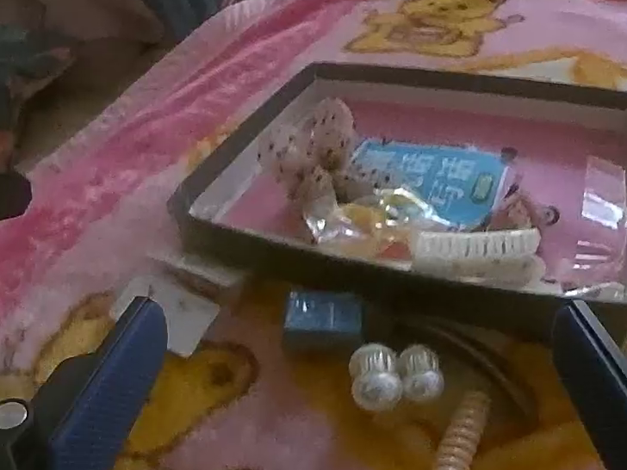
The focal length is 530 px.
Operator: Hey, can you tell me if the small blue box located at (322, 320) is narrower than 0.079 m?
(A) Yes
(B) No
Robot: A
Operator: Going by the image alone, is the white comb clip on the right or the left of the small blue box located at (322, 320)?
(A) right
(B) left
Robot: A
